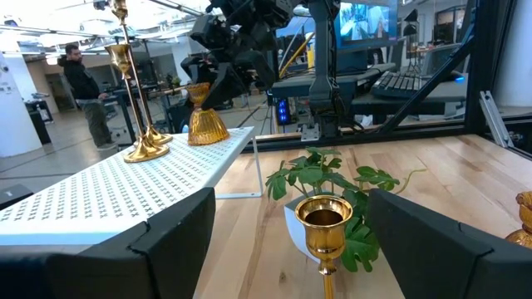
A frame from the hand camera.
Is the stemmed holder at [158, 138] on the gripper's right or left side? left
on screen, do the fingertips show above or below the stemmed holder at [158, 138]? below
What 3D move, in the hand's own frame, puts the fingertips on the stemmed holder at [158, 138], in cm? left 20 centimetres / down 8 centimetres / forward 34 centimetres
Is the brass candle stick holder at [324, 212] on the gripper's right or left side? right
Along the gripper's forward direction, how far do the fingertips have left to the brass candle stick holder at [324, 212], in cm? 4 centimetres
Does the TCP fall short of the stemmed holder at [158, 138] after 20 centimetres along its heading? yep
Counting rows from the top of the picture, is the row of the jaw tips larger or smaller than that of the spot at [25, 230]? smaller
